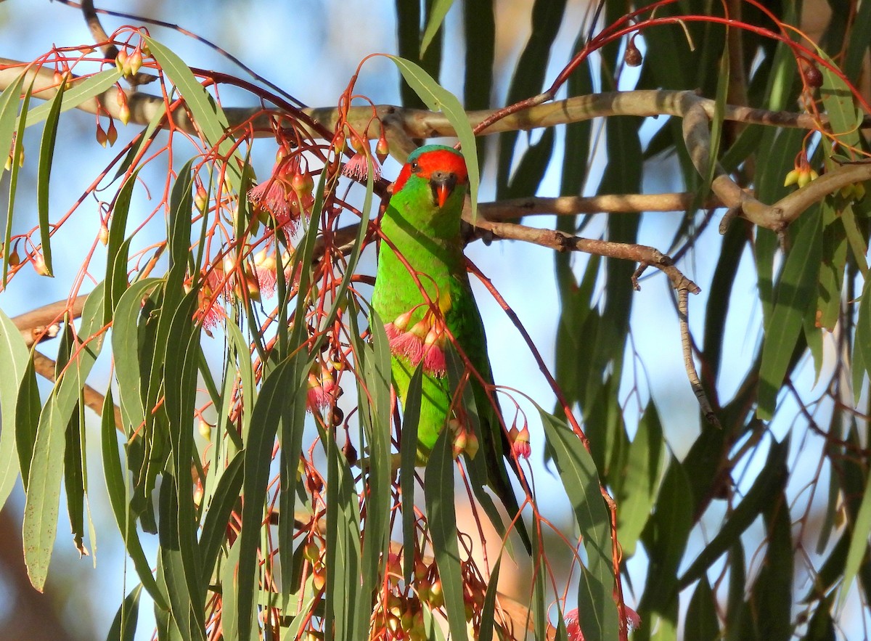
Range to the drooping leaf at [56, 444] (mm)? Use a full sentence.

From the viewpoint of this photo, the drooping leaf at [56, 444] is 647 mm away.

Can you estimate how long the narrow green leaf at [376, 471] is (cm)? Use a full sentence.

The length of the narrow green leaf at [376, 471] is about 14.5 cm.

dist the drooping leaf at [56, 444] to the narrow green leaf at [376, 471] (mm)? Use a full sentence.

The segment joining the drooping leaf at [56, 444] and the narrow green leaf at [376, 471] has a length of 158 mm.

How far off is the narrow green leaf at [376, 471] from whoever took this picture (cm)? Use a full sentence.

Seen from the camera, the narrow green leaf at [376, 471] lies at a depth of 61.0 cm.

